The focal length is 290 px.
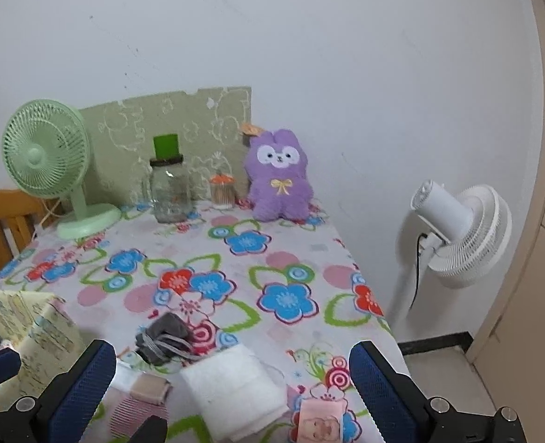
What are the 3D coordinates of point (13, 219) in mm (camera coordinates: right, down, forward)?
(-797, -41, 627)

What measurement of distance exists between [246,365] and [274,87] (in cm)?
59.8

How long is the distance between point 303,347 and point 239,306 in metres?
0.103

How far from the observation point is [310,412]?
0.212 meters

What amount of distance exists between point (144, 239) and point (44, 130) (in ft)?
0.991

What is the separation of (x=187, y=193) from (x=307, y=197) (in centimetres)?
25.4

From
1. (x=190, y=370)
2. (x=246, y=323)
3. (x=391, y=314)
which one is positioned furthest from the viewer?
(x=391, y=314)

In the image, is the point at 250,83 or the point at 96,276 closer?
the point at 96,276

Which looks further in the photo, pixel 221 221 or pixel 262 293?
pixel 221 221

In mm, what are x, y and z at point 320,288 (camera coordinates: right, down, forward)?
(69, 93, 394)

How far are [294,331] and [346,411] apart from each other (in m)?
0.118

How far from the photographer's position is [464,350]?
1075mm

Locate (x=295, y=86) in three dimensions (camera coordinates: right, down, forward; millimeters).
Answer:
(63, -323, 634)

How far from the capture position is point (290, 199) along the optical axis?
586mm

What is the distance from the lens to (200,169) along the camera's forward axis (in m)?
0.692

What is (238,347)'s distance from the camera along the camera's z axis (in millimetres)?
263

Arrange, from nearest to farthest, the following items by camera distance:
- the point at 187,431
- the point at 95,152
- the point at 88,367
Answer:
1. the point at 88,367
2. the point at 187,431
3. the point at 95,152

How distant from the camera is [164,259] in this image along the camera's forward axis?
1.482 feet

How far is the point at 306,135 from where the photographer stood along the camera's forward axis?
68.3 cm

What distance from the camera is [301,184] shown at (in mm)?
600

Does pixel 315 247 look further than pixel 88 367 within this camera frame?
Yes

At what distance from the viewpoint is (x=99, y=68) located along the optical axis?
1.794ft

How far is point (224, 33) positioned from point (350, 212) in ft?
1.839
